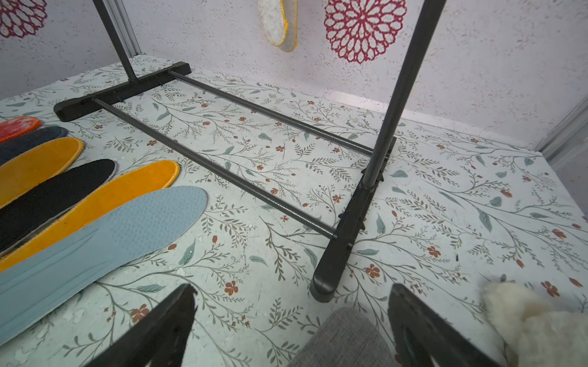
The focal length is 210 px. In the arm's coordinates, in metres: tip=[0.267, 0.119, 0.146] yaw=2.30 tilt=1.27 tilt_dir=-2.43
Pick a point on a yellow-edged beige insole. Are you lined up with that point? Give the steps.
Yellow-edged beige insole: pixel (152, 177)
Where the gripper would land, going straight down: (287, 353)
Gap right in the picture ≈ -0.217 m
Gap up in the picture ≈ 0.202 m
Picture right, in the arm's axes = (cos(yaw), sin(yaw)) = (cos(2.30), sin(2.30)) = (-0.666, 0.746)
Picture up, in the arm's axes = (-sin(yaw), cos(yaw)) = (-0.746, -0.666)
Move = gap right × picture right + gap up × picture up = -0.217 × (-0.666, 0.746) + 0.202 × (-0.746, -0.666) = (-0.006, -0.296) m
Goal = tip + move = (0.267, 0.119) + (-0.006, -0.296) = (0.261, -0.177) m
Distance to move = √((-0.006)² + (-0.296)²) = 0.296 m
Lined up (within 0.02 m)? 0.296 ≥ 0.02, so no
